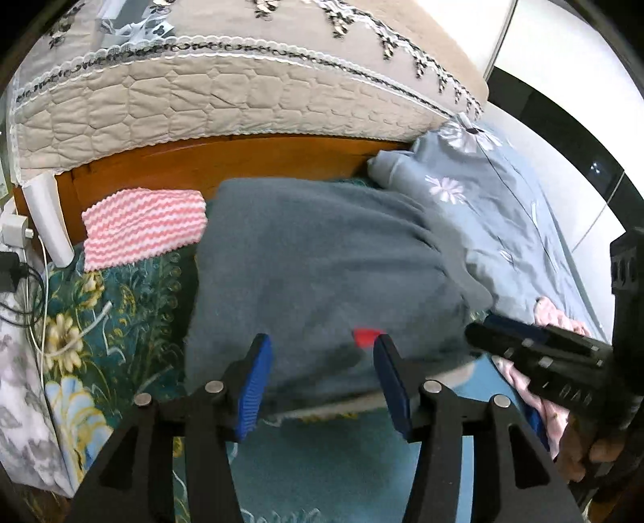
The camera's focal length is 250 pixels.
Which of the pink-and-white zigzag cloth at (141, 225) and the wooden headboard at (242, 157) is at the front, depth-wise?
Answer: pink-and-white zigzag cloth
How much more distant than the small red tag at (364, 337) is the grey-blue floral pillow at (491, 213)? Measure in metres. No need to be exact. Just the number.
Answer: 0.41
Can you tell me whether the teal floral bedspread at (121, 305) or the folded grey fleece garment at (322, 273) is closer to the camera?
Answer: folded grey fleece garment
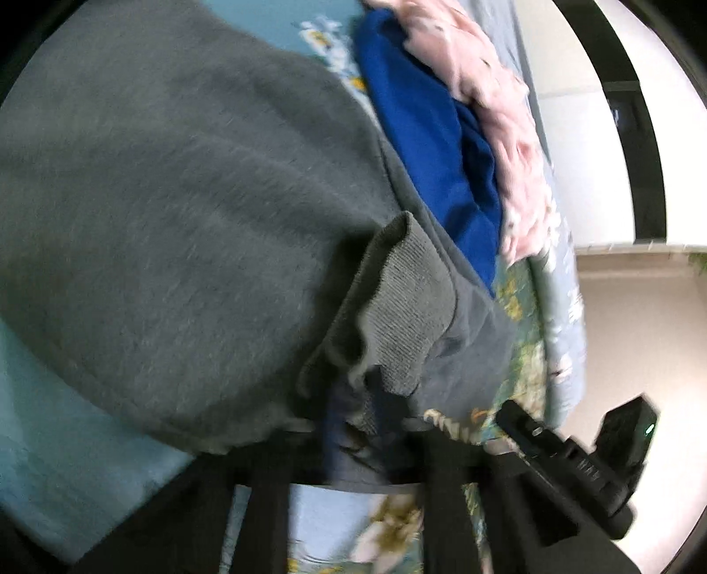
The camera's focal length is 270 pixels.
How much more distant than the grey fleece sweatshirt at (177, 212) is the spot at (415, 177)? Measure in metres. No need to be exact. Just the number.
Answer: 0.12
Can you tell me whether the spot at (457, 151) or the spot at (275, 368) is closer to the camera?
Answer: spot at (275, 368)
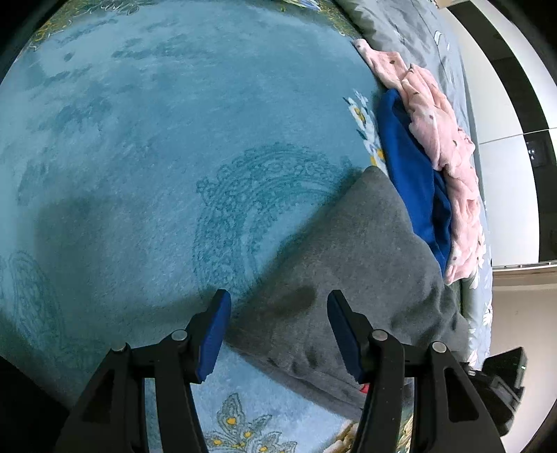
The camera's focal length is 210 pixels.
How much more distant than the teal blanket at (156, 139) is the blue garment at (411, 174)? Measure in metres. No need to be exact. Just the number.
Answer: 0.14
Can you tell me whether the spot at (293, 207) or the spot at (164, 165) is closer to the camera?
Answer: spot at (164, 165)
